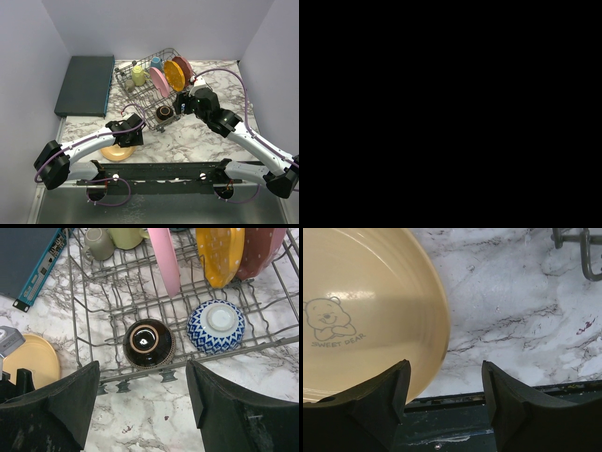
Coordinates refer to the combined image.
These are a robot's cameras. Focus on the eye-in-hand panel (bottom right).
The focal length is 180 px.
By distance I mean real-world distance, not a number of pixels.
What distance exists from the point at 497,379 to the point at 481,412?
17.8 centimetres

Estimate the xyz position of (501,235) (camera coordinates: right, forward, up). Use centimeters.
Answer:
(3.8, 14.5, 8.6)

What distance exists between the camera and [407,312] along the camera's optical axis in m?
0.16

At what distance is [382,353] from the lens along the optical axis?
7.10 inches

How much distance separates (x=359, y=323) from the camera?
0.16 m

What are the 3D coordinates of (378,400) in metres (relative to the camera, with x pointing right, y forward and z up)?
(-0.036, 0.086, -0.027)

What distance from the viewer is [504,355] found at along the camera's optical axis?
212mm

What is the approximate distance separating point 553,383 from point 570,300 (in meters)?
0.12

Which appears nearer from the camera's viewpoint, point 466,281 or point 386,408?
point 386,408

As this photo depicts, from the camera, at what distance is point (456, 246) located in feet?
0.47

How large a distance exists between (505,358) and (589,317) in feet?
0.35

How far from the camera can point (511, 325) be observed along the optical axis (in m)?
0.19

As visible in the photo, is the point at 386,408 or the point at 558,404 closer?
the point at 558,404

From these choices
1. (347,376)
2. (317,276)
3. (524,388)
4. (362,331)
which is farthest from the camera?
(347,376)

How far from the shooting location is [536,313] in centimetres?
19.1

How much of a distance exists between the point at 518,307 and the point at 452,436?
0.681ft

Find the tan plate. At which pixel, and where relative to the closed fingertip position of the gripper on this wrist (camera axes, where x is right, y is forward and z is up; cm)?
[363, 312], offset (-7.1, 0.7, 4.5)

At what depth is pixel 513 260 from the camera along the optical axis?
158mm
